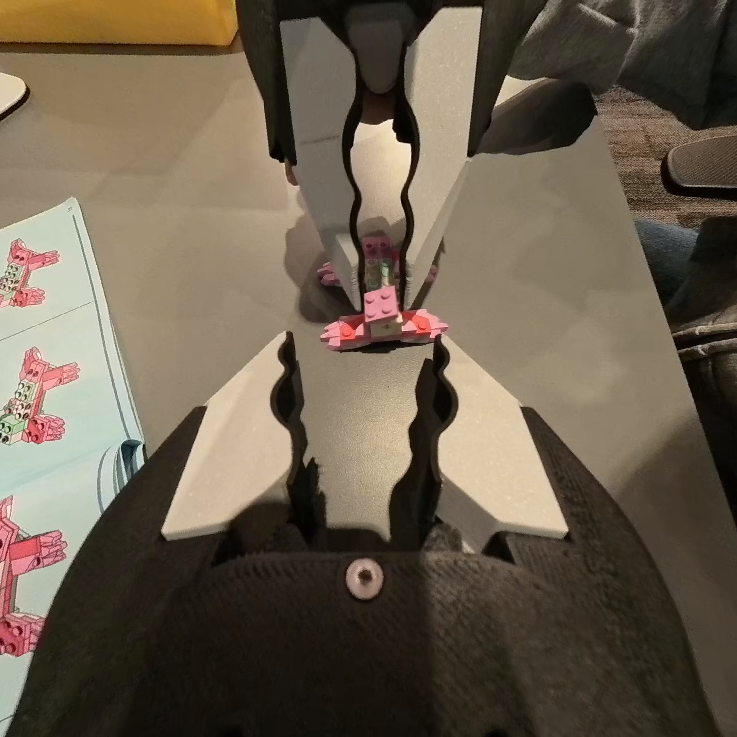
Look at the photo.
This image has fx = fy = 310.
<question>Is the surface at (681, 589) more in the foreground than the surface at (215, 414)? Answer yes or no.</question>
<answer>no</answer>
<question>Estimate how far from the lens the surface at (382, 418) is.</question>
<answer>15.9 centimetres</answer>
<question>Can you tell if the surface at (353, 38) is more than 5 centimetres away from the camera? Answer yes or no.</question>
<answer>yes</answer>
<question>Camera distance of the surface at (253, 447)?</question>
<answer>7.8 centimetres</answer>
